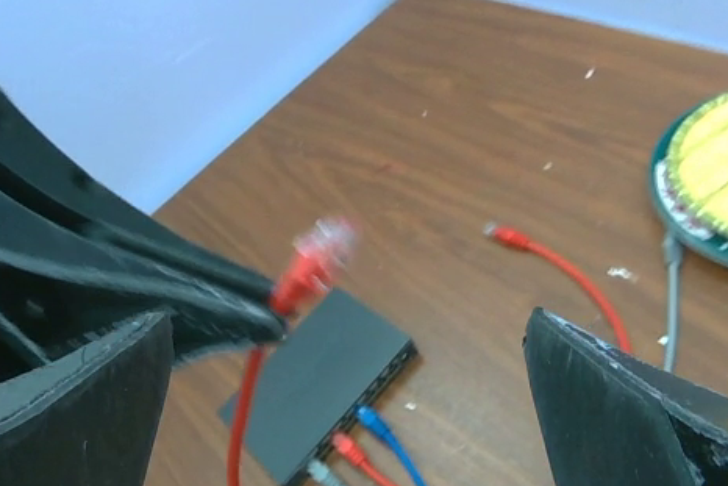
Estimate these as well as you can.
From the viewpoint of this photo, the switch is 52.1 cm away.
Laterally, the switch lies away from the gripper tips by 2.9 cm to the left.
